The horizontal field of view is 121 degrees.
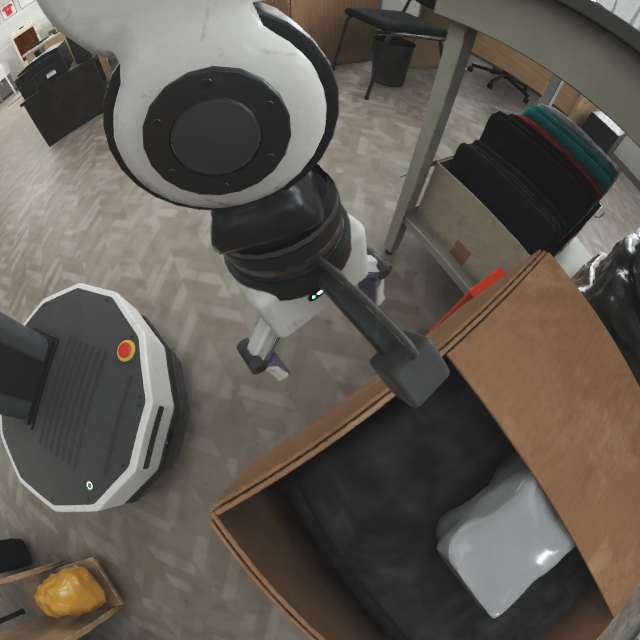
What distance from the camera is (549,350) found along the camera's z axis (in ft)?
0.830

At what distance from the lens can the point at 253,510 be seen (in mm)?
280

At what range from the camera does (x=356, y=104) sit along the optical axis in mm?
1328

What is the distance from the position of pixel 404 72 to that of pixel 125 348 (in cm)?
197.9

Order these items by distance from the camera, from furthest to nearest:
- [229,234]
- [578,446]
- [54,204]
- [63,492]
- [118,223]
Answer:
[54,204] → [118,223] → [63,492] → [578,446] → [229,234]

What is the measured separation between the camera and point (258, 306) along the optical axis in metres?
0.145

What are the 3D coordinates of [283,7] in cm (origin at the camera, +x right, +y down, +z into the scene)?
(-20.9, -178.9, 106.4)

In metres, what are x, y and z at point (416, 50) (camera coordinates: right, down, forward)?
(0.687, -1.918, 1.476)

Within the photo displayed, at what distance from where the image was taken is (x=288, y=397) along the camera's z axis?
771 mm

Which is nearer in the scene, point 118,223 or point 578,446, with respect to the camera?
point 578,446

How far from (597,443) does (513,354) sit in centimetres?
15.9

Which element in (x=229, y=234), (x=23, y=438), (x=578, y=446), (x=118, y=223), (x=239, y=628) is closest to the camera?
(x=229, y=234)

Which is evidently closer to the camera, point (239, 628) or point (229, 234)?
point (229, 234)

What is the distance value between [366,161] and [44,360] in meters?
1.290

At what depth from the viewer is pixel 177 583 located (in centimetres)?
54.8

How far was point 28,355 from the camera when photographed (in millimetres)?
453

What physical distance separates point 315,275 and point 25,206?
6.773ft

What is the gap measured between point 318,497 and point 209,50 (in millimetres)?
324

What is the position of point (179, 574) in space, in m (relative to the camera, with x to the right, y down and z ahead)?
(-0.386, 0.700, 0.561)

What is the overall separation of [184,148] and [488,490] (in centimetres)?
34.1

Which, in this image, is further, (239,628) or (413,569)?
(239,628)

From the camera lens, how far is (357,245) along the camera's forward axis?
15.6 cm

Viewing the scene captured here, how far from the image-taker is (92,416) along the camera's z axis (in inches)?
19.18
